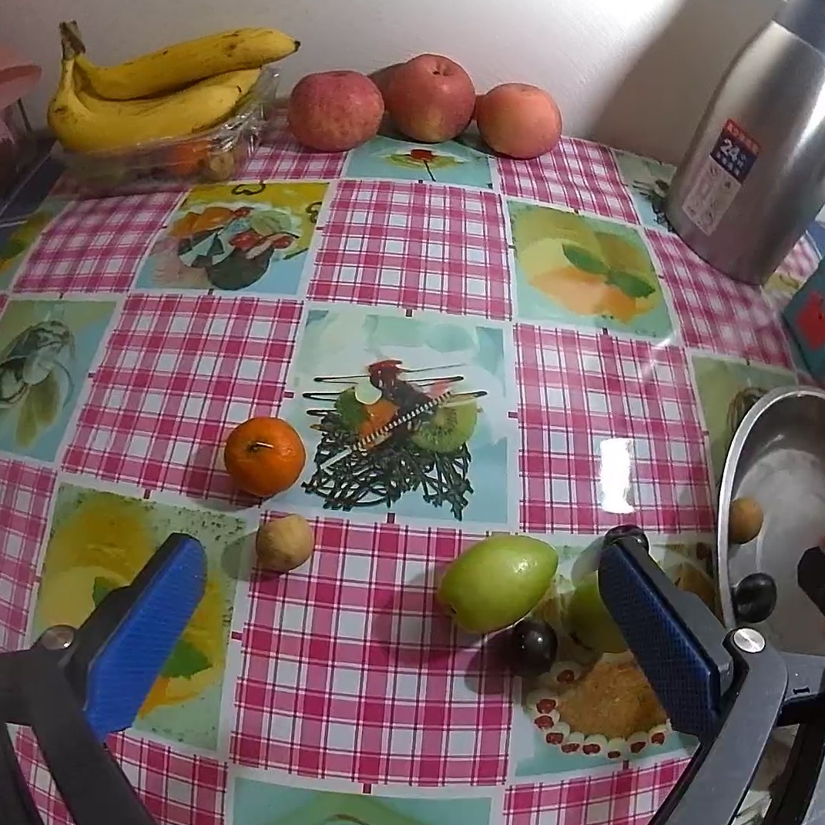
Operator: 8 centimeters: is the tangerine wider than that? Answer yes or no.
Robot: no
Operator: Who's farther from the camera here, the longan or the back stand bananas?
Robot: back stand bananas
Operator: How far is the tangerine from me, looking through this camera, in centimeters?
Robot: 19.8
Operator: What's the range from the camera to the dark fruit, in centimeters?
Robot: 17.1
Operator: How far does the dark fruit at (534, 643) sit from the tangerine at (265, 455), in centimeters?
Robot: 13.9
